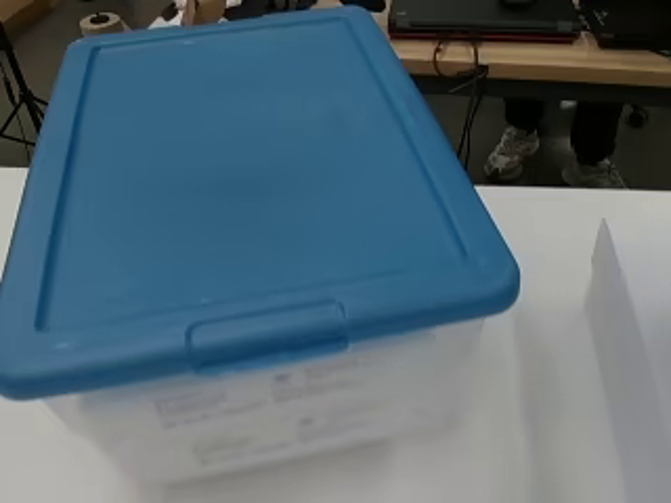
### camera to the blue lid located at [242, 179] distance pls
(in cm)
45.2

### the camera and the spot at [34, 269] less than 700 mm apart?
yes

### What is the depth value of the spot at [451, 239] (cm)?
39.4

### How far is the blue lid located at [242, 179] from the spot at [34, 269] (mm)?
146

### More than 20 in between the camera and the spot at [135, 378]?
no

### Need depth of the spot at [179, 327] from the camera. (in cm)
34.8

